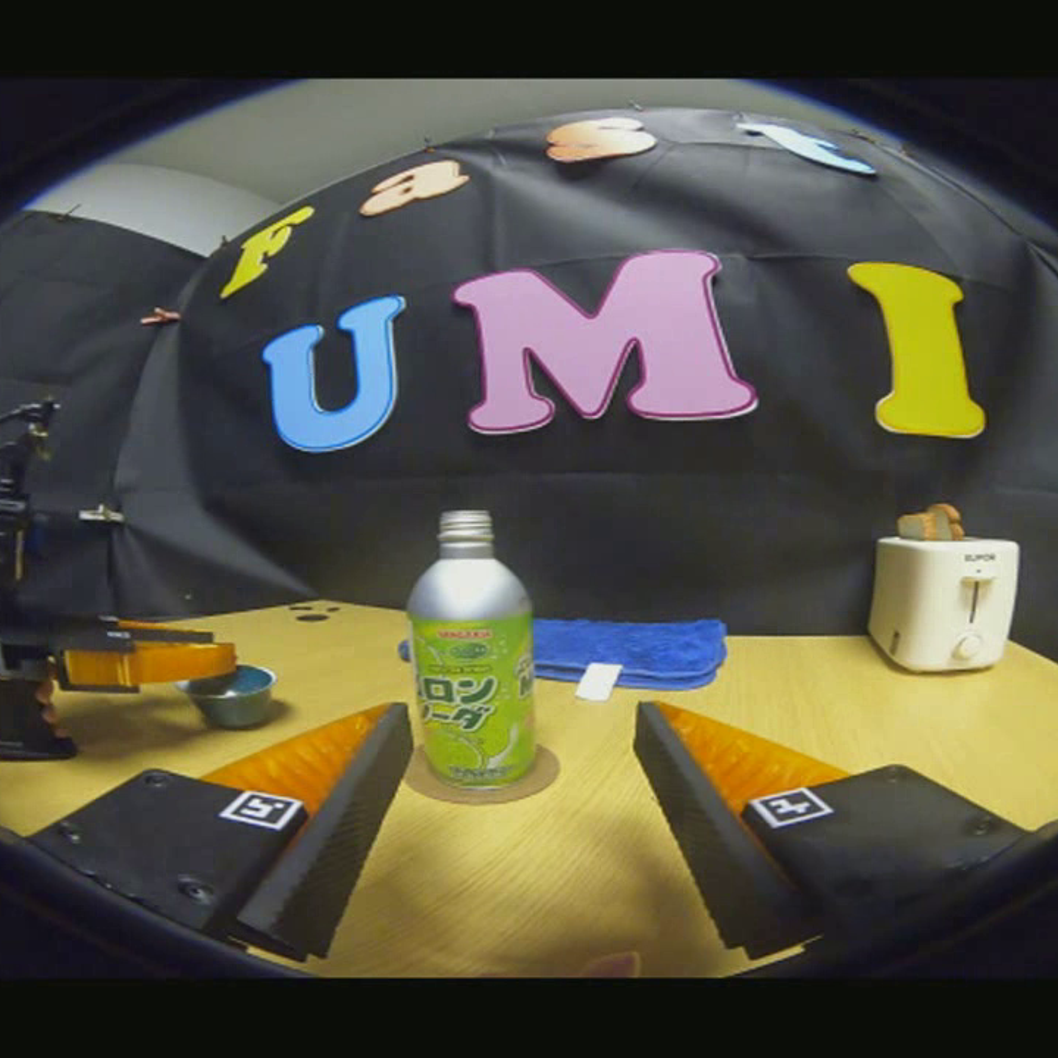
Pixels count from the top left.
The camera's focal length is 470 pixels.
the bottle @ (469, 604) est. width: 0.064 metres
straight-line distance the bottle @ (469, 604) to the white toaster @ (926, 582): 0.401 metres
